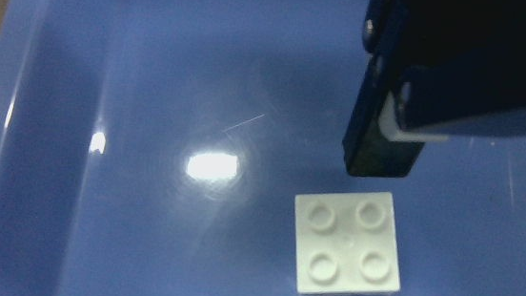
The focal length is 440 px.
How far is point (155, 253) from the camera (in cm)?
16.3
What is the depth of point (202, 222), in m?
0.165
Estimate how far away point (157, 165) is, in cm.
17.2
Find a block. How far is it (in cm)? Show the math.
Pixel: (345, 231)
Endpoints: (344, 194), (349, 294)
Span in the image = √((349 − 344)² + (294 − 194)²) = 100 px
Physical span ≈ 3.2 cm
Distance from the camera = focal length × physical span / span in the image = 440 × 3.2 / 100 = 14.1 cm
